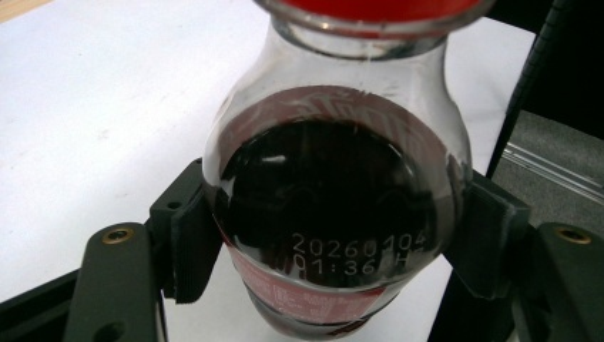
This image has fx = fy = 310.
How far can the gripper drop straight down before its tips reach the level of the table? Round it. The tips are 11 cm up.
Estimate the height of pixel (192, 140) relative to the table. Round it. Its height is 0 cm.
